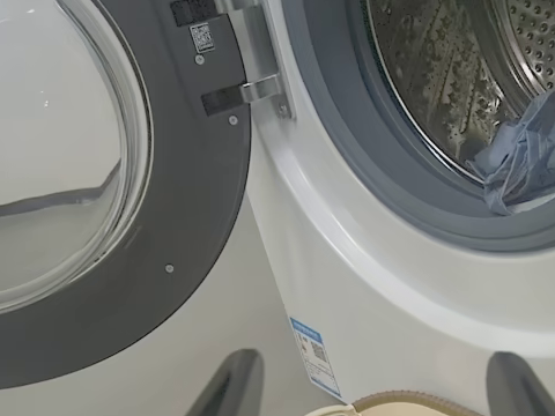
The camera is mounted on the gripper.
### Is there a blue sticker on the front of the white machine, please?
Yes, there is.

### Depth of the clothes seen at column 544, row 143 from the viewer? [inches] No need to be exact. Just the number.
17

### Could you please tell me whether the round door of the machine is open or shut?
The round door is swung open.

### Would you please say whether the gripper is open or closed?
It is open.

